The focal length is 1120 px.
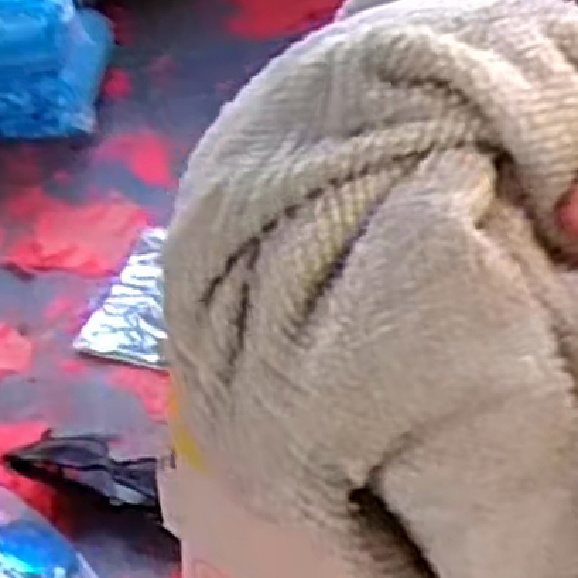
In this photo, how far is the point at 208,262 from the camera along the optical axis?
154mm

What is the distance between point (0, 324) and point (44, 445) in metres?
0.153

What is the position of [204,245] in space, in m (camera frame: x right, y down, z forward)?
(-0.012, -0.006, 0.155)

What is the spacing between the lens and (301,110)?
6.10 inches

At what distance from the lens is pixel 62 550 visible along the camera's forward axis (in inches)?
28.56

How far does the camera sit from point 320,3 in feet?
4.203

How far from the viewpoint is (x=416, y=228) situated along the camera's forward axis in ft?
0.450

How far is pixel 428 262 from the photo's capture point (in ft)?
0.440

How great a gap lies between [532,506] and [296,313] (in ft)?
0.123

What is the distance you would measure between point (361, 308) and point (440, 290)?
0.010m

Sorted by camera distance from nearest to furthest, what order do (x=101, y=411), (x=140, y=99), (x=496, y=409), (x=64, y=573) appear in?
(x=496, y=409) → (x=64, y=573) → (x=101, y=411) → (x=140, y=99)

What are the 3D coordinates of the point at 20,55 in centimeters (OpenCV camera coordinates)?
(-24.4, -21.1, 102.2)

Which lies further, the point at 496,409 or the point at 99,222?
the point at 99,222

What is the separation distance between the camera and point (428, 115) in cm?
14.8

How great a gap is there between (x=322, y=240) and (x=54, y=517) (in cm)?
66.3

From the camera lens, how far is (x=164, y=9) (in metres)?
1.186

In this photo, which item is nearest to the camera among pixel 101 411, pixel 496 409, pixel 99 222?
pixel 496 409

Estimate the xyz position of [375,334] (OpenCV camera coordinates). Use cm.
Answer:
(1.0, 0.5, 13.4)

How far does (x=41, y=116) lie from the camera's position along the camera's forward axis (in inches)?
42.70

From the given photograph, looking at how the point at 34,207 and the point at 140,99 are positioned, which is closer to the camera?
the point at 34,207

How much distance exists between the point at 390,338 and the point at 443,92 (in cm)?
3.6

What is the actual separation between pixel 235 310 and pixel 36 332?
78.2cm

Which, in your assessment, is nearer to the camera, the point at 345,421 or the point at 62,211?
the point at 345,421
